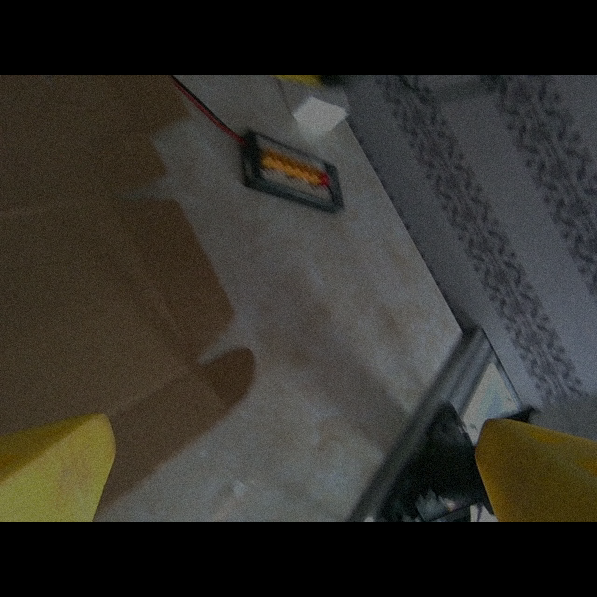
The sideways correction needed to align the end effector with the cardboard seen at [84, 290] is 15cm to the left.
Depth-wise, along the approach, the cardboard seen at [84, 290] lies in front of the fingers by 17cm.
